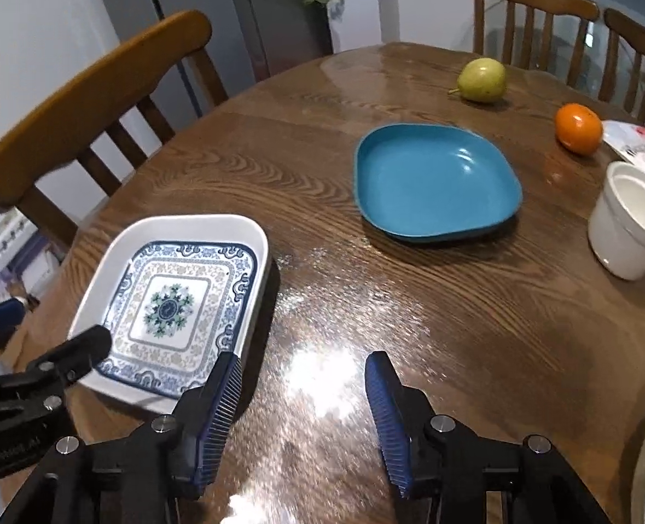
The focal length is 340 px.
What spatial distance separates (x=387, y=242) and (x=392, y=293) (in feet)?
0.141

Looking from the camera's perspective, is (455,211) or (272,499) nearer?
(272,499)

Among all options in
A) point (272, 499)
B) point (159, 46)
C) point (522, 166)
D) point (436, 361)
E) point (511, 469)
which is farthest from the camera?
point (159, 46)

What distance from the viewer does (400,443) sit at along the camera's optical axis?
6.9 cm

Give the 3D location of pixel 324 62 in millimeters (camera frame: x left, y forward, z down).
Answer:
(-6, 469, -316)

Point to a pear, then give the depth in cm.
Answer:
(483,79), 31.6 cm

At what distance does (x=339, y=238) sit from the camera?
0.827 feet

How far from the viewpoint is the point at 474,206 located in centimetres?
24.8

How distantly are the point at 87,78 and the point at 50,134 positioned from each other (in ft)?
0.328

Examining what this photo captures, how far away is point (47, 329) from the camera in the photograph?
236mm

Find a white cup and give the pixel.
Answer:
(636, 221)

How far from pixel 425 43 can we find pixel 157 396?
1.499 m

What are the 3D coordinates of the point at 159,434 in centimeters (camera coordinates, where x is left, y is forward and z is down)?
(4.0, 6.8, 4.2)

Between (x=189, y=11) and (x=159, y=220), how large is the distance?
410 millimetres

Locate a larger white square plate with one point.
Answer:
(193, 227)

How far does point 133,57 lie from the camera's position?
37.5cm

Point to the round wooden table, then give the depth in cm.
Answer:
[417, 309], 21.0 cm

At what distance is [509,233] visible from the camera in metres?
0.236

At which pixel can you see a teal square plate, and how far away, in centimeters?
[434, 178], 27.0 centimeters

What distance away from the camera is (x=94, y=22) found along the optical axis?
1.011m

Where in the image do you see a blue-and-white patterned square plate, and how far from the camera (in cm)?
[176, 303], 22.6 cm

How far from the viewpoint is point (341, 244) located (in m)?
0.249

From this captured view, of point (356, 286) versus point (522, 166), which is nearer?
point (356, 286)
